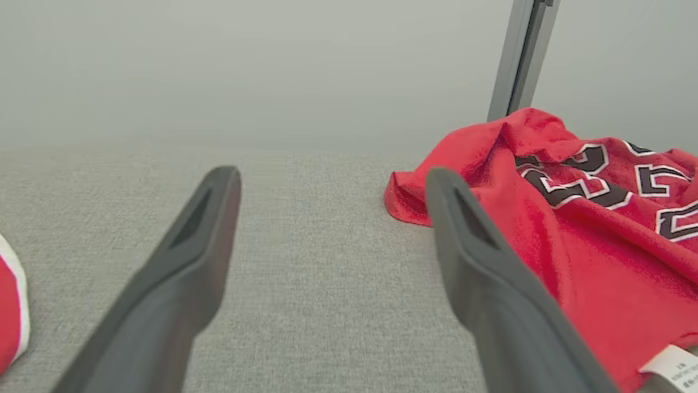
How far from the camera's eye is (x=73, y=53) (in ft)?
2.298

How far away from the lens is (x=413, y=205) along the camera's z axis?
37.0 cm

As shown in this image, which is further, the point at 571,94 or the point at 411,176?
the point at 571,94

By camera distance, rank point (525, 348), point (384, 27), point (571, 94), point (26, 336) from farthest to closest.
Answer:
point (571, 94) > point (384, 27) > point (26, 336) > point (525, 348)

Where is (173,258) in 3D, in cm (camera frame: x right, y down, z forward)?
(-2.8, 1.0, 7.9)

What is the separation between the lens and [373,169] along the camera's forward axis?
434mm

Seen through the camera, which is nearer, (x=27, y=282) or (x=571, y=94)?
(x=27, y=282)

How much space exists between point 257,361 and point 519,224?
0.193 m

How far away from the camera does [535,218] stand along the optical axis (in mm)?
346

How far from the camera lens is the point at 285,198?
386 mm

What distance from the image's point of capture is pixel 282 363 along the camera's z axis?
0.834 ft

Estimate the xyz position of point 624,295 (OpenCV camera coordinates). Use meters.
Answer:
(0.166, 0.060, 0.303)

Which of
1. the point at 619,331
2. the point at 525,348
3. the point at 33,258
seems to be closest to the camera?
the point at 525,348

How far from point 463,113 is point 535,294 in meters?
0.715

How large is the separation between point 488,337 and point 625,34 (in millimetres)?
775

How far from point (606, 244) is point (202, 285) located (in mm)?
335

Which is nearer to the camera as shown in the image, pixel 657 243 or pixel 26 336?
pixel 26 336

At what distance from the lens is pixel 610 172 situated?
0.383 m

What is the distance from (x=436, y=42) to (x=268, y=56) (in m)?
0.245

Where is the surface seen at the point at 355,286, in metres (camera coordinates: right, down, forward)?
(0.003, 0.054, 0.302)

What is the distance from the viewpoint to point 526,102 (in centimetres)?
75.6

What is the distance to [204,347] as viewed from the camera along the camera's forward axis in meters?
0.258

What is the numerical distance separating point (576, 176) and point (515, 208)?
72 mm
